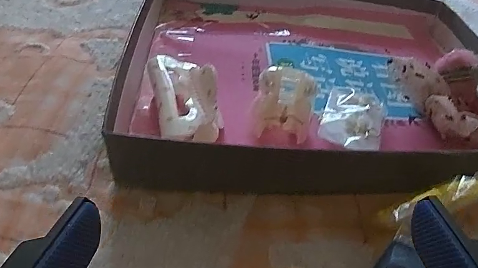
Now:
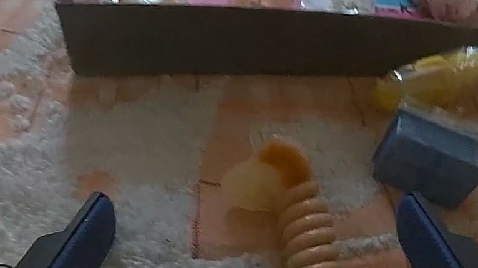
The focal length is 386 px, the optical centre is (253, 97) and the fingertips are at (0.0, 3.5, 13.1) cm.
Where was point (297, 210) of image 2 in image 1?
out of view
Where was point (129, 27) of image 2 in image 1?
[166, 156]
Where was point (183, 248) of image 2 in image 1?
out of view
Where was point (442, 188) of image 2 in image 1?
out of view
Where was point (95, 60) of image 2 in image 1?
[136, 178]
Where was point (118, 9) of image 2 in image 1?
[157, 143]
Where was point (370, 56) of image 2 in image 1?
[375, 182]
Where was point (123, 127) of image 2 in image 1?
[162, 242]
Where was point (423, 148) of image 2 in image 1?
out of view
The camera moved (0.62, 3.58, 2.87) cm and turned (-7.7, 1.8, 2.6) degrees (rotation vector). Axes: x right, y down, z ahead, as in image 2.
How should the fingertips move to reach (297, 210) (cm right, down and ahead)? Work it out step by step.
In image 1: out of view, so can't triangulate
Estimated depth ≈ 12.2 cm
Right of the camera ≈ 1.5 cm
Down from the camera ≈ 3.7 cm
Offset = (right, down, depth) − fingertips = (1.5, 3.7, 12.2) − (0.0, 3.5, 13.1) = (1.5, 0.2, -0.9) cm
Between the fingers? yes
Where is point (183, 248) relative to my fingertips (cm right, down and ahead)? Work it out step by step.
In image 1: out of view, so can't triangulate
Estimated depth ≈ 11.8 cm
Right of the camera ≈ -2.3 cm
Down from the camera ≈ 4.9 cm
Offset = (right, down, depth) − fingertips = (-2.3, 4.9, 11.8) − (0.0, 3.5, 13.1) = (-2.3, 1.4, -1.3) cm
Between the fingers? maybe
